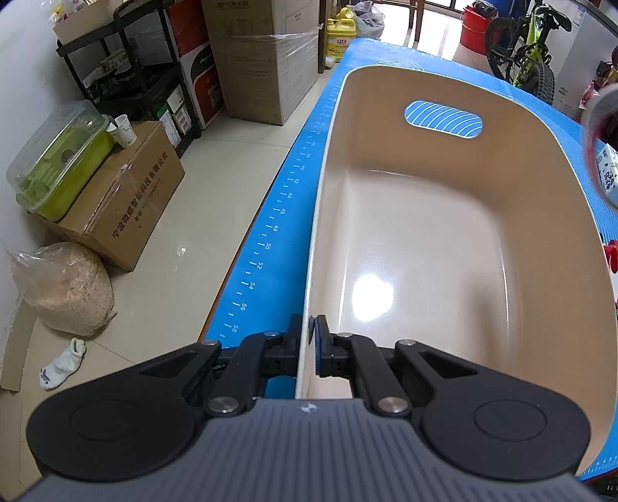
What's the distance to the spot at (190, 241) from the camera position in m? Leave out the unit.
0.778
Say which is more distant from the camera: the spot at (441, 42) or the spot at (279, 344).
spot at (441, 42)
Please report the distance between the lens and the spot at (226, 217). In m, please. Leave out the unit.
0.817
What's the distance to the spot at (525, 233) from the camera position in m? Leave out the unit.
0.226
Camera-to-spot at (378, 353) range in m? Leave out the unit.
0.088
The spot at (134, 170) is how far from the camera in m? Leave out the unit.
0.646
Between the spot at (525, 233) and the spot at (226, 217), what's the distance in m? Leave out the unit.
0.749
